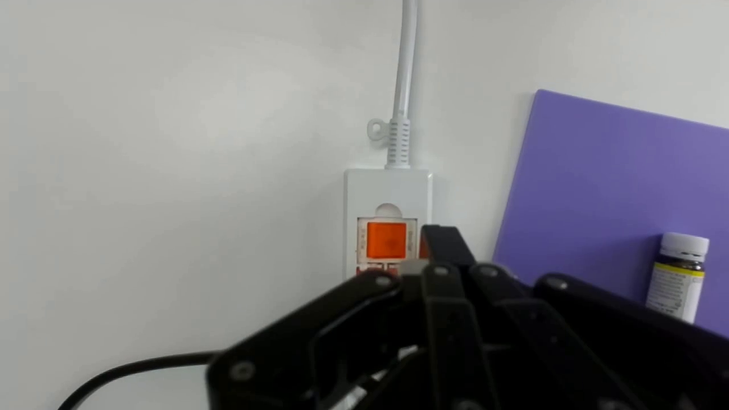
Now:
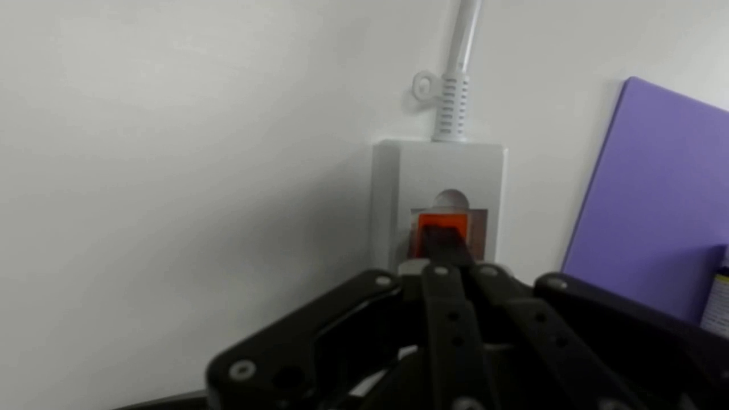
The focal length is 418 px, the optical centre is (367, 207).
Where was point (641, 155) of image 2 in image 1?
[558, 153]
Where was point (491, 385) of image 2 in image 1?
on the gripper
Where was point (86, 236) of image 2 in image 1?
[132, 225]
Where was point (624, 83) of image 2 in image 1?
[534, 96]
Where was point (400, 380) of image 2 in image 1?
on the gripper
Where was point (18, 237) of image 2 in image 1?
[93, 227]
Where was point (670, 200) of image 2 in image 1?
[594, 192]
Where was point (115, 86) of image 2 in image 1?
[150, 126]
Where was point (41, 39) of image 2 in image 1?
[107, 100]
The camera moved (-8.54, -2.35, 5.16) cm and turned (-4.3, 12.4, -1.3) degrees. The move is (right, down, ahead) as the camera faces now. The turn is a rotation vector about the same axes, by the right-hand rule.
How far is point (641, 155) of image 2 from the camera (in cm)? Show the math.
In image 1: (558, 153)
Lens distortion: small
Corrected for the turn = (558, 153) rotated by (4.3, -12.4, 1.3) degrees = (460, 129)
Parallax in x = 460 - 641 = -181 px
Pixels from centre = 460 - 367 = 93 px
Depth = (focal length * move right - pixels from centre * move ahead) / parallax = (418 * (-8.54) - 93 * 5.16) / (-181) = (-3569.72 - 479.88) / (-181) = -4049.6 / (-181) = 22.4 cm
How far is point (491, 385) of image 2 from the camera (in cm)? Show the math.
In image 1: it moves with the camera, so can't triangulate
Depth by eye ~ 7.4 cm
